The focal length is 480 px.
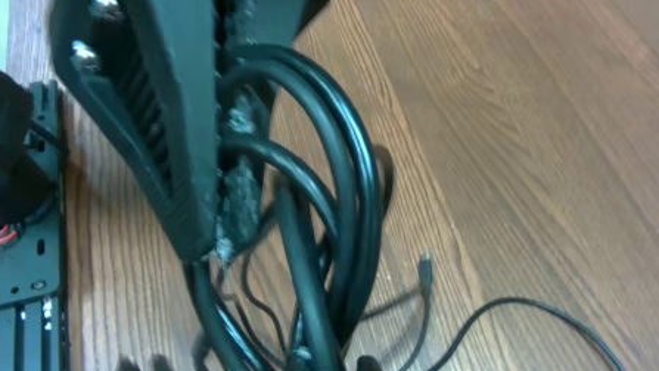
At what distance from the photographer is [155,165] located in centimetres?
12.1

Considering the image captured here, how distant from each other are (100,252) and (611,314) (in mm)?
484

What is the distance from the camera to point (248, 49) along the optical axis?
11.5 cm

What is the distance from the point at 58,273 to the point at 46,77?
0.868 ft

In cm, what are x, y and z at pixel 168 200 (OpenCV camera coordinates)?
(-3.8, 0.4, 11.5)

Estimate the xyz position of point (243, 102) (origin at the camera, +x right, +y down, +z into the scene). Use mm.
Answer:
(-20, -20, 116)

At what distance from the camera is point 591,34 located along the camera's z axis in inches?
25.59

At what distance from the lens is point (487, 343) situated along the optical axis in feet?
1.378

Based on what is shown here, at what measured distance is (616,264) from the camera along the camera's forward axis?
0.467 meters

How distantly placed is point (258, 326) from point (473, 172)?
0.277 meters

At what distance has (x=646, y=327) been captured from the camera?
433 millimetres

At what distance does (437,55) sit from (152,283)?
429mm

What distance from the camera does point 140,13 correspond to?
10.7 cm

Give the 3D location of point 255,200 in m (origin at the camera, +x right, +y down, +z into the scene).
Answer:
(-0.017, 0.004, 0.115)

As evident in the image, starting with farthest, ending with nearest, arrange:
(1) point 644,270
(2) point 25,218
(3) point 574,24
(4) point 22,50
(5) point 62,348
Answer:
(3) point 574,24, (4) point 22,50, (1) point 644,270, (2) point 25,218, (5) point 62,348

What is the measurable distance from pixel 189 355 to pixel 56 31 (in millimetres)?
333

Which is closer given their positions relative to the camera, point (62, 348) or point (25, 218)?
point (62, 348)

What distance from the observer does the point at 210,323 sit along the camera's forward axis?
120mm

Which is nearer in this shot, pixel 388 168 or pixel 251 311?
pixel 251 311

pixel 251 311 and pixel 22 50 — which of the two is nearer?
pixel 251 311

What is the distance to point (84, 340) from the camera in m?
0.408

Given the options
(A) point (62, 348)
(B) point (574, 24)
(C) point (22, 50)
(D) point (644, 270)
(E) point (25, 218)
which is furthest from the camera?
(B) point (574, 24)

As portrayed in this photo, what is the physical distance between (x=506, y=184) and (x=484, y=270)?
0.353ft
